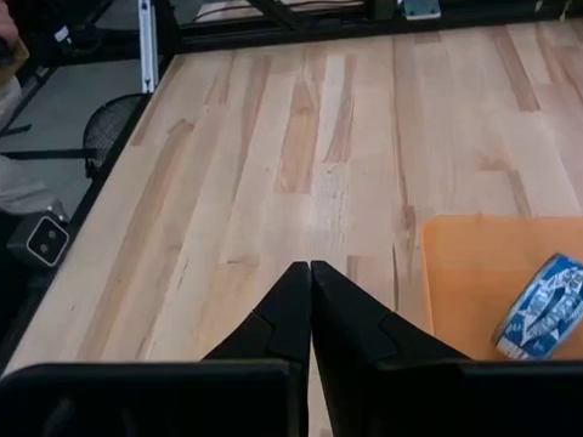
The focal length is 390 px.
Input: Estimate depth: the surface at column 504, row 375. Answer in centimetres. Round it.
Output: 4 centimetres
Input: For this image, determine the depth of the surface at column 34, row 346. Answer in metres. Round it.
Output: 0.38 metres
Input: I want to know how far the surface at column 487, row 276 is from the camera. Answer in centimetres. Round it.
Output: 35 centimetres
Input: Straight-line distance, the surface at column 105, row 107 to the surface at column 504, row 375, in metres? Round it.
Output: 1.28 metres
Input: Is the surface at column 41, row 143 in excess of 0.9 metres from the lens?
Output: yes
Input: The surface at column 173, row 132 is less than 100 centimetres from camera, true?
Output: yes
